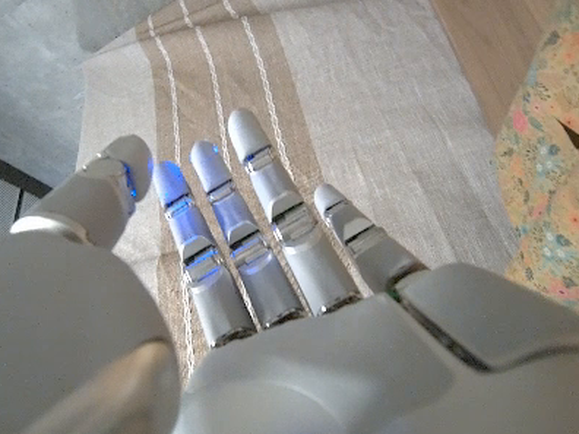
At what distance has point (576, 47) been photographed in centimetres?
26.0

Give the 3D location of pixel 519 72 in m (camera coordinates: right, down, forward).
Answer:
(0.254, -0.148, 0.414)

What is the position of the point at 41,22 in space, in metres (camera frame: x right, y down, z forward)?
(-0.717, -0.516, 0.878)

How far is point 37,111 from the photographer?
1108 mm

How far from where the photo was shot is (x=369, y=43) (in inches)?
24.94

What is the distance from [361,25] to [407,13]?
77 millimetres

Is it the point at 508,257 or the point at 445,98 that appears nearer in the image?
the point at 508,257

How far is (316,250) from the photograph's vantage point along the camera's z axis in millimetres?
108

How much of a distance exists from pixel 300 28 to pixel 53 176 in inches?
51.29

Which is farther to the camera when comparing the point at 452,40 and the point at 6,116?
the point at 6,116

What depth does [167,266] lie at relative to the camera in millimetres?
546

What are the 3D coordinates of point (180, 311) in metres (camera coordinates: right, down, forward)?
(-0.180, 0.144, 0.506)

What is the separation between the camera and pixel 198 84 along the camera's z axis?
2.388ft

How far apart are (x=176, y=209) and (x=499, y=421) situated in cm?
11.0

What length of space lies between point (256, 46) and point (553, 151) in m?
0.580

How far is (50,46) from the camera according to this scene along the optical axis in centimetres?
93.7

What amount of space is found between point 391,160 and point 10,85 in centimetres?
123.6

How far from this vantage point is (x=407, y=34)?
619 mm

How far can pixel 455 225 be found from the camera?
475 millimetres

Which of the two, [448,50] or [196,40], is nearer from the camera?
[448,50]

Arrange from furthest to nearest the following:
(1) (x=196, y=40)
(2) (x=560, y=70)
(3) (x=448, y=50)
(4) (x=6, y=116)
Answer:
(4) (x=6, y=116) → (1) (x=196, y=40) → (3) (x=448, y=50) → (2) (x=560, y=70)

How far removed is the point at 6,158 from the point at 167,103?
41.57 inches

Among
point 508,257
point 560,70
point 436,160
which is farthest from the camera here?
point 436,160
